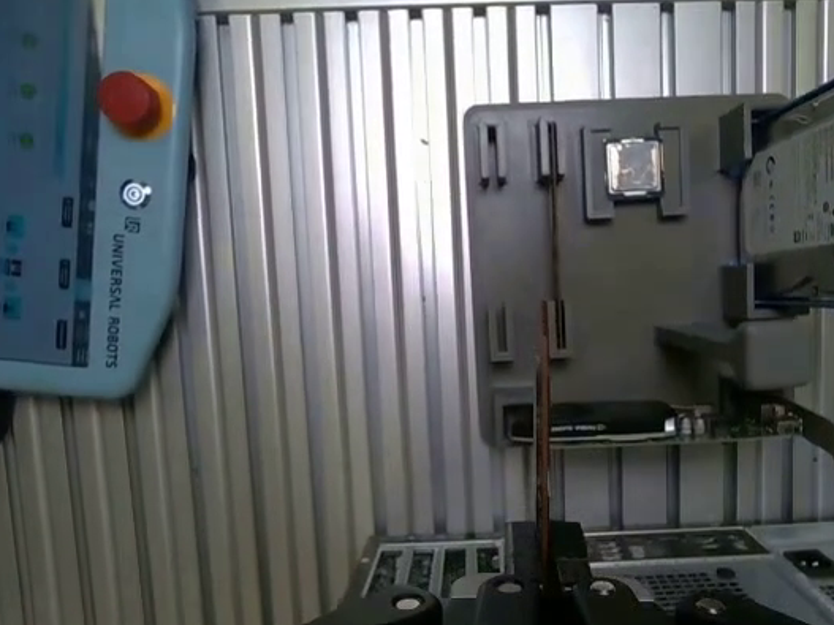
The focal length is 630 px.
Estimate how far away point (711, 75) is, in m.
0.394
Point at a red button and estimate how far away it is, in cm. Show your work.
Pixel: (128, 100)
Edges: (111, 121), (148, 84)
Size in pixels = sqrt((148 - 111)^2 + (121 - 84)^2) = 52 px
Actual size: about 2.8 cm
Depth = focal length * actual size / size in pixels = 630 * 2.8 / 52 = 33.9 cm
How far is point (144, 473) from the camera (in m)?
0.408
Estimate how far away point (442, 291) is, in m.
0.403
